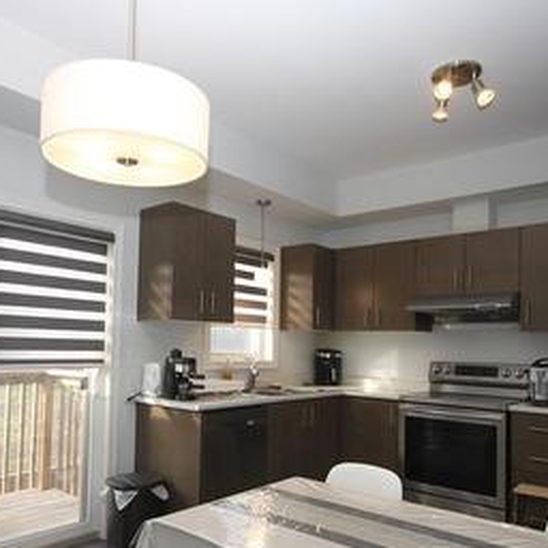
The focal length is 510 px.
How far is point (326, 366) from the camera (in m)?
4.902
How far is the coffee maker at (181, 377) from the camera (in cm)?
343.8
